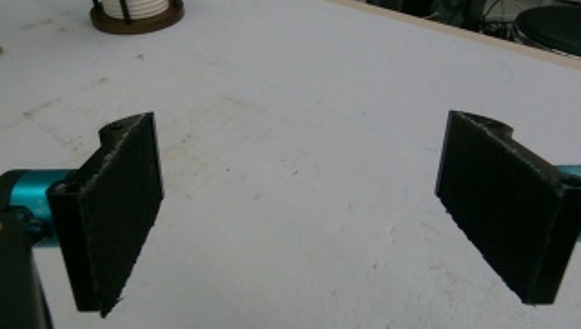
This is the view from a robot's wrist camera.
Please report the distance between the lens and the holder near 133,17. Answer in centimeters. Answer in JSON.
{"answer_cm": 42.0}

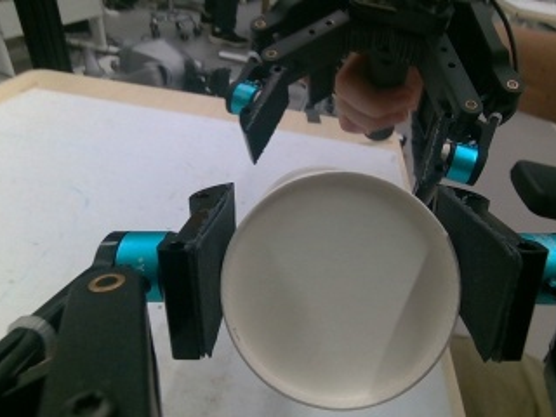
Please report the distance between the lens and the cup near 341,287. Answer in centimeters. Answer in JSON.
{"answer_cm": 8.7}

